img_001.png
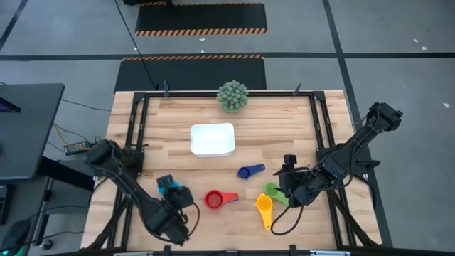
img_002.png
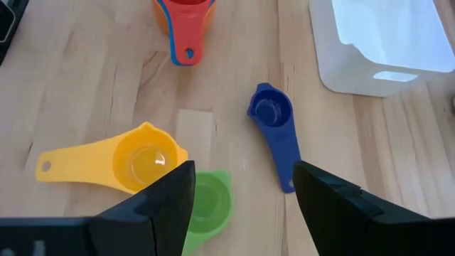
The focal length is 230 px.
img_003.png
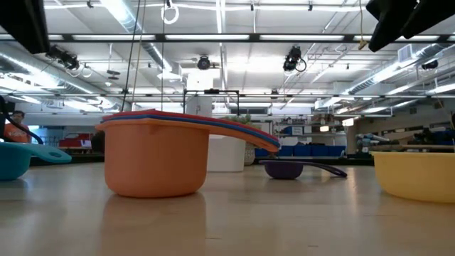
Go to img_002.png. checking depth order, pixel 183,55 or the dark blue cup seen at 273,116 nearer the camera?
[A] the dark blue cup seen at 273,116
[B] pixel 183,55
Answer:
B
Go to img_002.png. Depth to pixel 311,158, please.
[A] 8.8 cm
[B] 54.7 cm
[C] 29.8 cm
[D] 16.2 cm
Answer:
C
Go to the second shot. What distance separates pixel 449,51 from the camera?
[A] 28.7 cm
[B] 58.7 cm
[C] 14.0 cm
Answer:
A
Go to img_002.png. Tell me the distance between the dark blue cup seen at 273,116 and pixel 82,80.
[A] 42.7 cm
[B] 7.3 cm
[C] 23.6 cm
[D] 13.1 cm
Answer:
C
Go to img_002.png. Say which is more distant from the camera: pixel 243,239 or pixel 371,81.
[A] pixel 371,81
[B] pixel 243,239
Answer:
A
